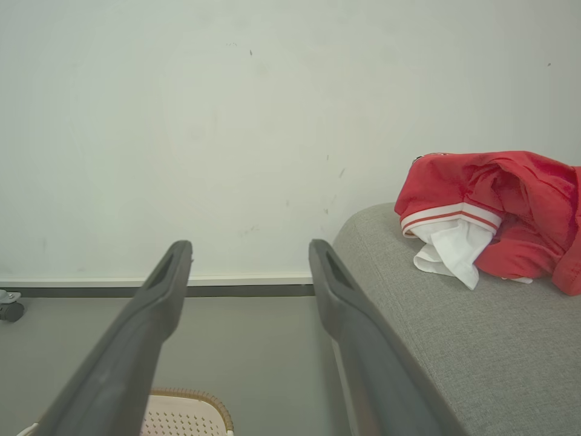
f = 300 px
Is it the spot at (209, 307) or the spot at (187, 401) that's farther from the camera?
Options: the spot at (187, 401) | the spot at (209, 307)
the spot at (209, 307)
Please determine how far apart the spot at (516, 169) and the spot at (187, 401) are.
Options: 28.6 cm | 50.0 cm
50.0 cm
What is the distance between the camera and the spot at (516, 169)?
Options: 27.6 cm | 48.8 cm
27.6 cm
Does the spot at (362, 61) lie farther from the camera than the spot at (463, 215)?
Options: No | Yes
Yes
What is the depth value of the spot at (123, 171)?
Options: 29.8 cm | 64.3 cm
64.3 cm
